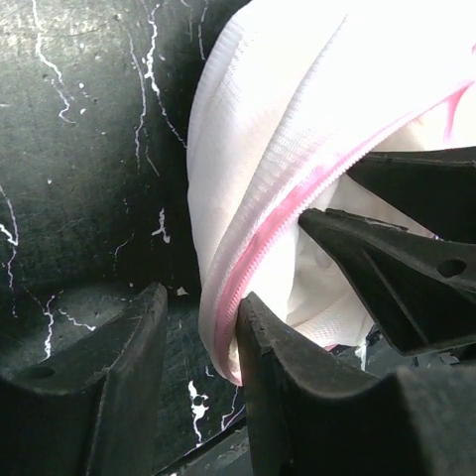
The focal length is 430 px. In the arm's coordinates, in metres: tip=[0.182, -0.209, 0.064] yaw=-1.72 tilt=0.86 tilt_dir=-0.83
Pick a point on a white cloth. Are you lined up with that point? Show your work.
White cloth: at (335, 74)
Where the gripper would land, going straight down: (132, 259)
Offset right in the image ≈ 0.031 m
Offset up in the image ≈ 0.071 m
Image right, in the arm's axes = (cos(yaw), sin(yaw)) = (cos(-1.72), sin(-1.72)) = (-0.149, -0.989)
Image up, in the arm's axes = (-sin(yaw), cos(yaw)) = (0.989, -0.149)
Move = offset right × image right + offset up × image up = 0.031 × (-0.149, -0.989) + 0.071 × (0.989, -0.149) = (0.066, -0.041) m
Target = tip + move = (0.182, -0.209) + (0.066, -0.041) = (0.248, -0.250) m
Length of the move = √(0.066² + (-0.041)²) = 0.078 m
Lined up (within 0.02 m)? 0.078 ≥ 0.02, so no
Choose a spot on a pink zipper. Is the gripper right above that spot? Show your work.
Pink zipper: at (286, 213)
Where the gripper would land, going straight down: (132, 259)
Offset right in the image ≈ 0.006 m
Offset up in the image ≈ 0.031 m
Image right, in the arm's axes = (cos(yaw), sin(yaw)) = (cos(-1.72), sin(-1.72)) = (-0.149, -0.989)
Image up, in the arm's axes = (-sin(yaw), cos(yaw)) = (0.989, -0.149)
Move = offset right × image right + offset up × image up = 0.006 × (-0.149, -0.989) + 0.031 × (0.989, -0.149) = (0.030, -0.011) m
Target = tip + move = (0.182, -0.209) + (0.030, -0.011) = (0.212, -0.220) m
Length of the move = √(0.030² + (-0.011)²) = 0.032 m
Lined up (within 0.02 m)? 0.032 ≥ 0.02, so no
